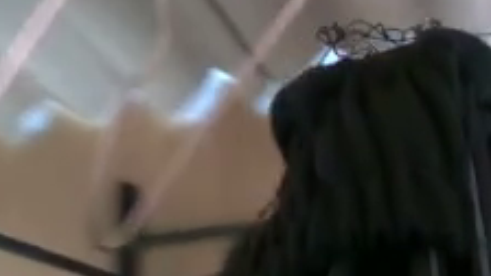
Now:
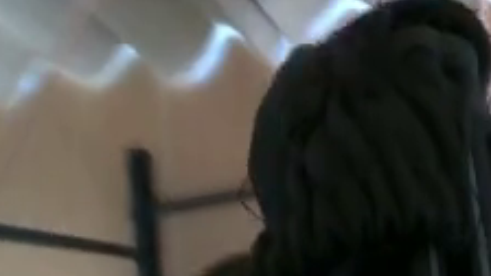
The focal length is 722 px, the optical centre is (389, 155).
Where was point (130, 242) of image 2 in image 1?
[113, 270]
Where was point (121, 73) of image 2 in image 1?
[121, 112]
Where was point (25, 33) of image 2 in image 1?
[34, 66]
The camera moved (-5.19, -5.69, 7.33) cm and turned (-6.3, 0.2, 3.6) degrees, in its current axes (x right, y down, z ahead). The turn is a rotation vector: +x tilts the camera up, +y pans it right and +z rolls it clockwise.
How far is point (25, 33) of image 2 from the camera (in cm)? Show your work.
Match in image 1: (34, 66)
Lens distortion: too large to triangulate
Depth by eye ~ 118.2 cm
